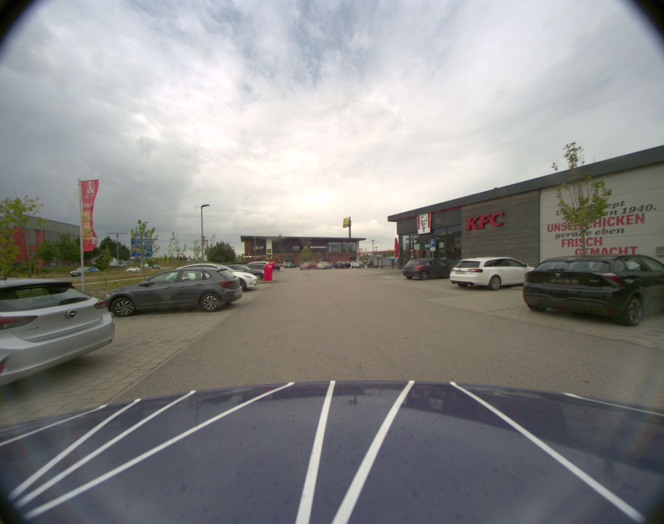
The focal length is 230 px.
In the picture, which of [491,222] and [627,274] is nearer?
[627,274]

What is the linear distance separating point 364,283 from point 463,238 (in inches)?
380

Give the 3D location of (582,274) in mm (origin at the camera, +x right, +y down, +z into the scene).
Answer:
(5806, 224, 5441)

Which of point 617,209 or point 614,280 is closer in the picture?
point 614,280

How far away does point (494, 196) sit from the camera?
16.5 metres

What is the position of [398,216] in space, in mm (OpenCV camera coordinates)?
(7469, -5454, 26560)

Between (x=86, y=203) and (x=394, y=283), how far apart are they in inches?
740

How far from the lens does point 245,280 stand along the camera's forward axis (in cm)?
1238

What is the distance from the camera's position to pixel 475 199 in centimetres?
1768

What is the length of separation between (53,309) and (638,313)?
10.7 meters

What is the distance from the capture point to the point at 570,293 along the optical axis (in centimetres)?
513

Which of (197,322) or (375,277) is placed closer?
(197,322)

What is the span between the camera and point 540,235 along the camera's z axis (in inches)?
557

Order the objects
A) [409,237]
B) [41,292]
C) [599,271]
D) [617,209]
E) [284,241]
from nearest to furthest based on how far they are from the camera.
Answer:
1. [41,292]
2. [599,271]
3. [617,209]
4. [409,237]
5. [284,241]

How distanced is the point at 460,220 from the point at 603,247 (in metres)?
8.72

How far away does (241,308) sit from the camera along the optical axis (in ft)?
28.3

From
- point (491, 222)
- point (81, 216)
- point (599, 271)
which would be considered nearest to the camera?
point (599, 271)

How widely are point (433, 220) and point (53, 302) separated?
2360 cm

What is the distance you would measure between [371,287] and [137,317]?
413 inches

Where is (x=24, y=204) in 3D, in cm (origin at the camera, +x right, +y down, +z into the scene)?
(-1332, -259, 1007)

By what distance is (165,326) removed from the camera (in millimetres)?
6461

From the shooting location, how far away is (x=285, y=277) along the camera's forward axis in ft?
76.6

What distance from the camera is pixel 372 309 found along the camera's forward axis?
25.6 ft
